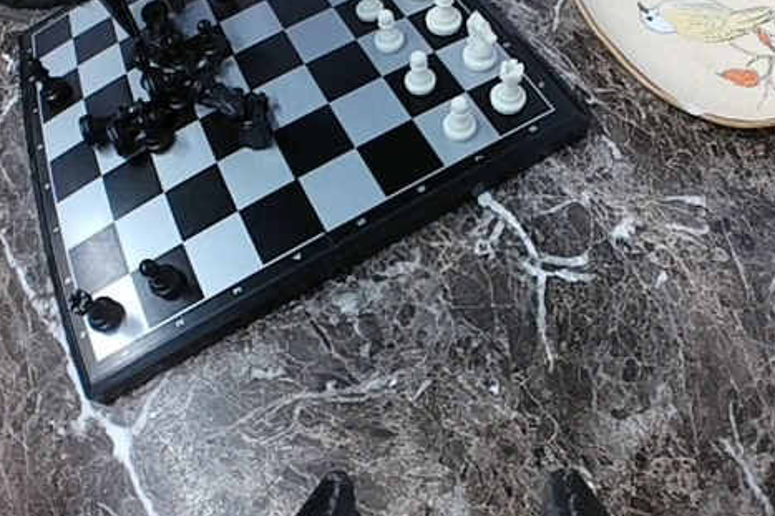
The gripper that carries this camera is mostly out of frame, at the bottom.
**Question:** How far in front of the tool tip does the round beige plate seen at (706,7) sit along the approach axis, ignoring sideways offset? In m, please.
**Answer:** 0.286 meters

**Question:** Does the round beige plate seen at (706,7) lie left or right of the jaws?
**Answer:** Right

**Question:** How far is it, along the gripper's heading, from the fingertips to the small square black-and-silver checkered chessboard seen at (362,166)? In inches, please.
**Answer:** 7.4 inches

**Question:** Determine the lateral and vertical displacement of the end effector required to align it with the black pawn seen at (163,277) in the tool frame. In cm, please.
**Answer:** 13.1 centimeters left, then 4.3 centimeters down

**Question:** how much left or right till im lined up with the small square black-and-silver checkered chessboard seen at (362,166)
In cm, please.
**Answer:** 4.2 centimeters left

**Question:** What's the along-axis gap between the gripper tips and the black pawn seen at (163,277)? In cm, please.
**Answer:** 13.7 centimeters

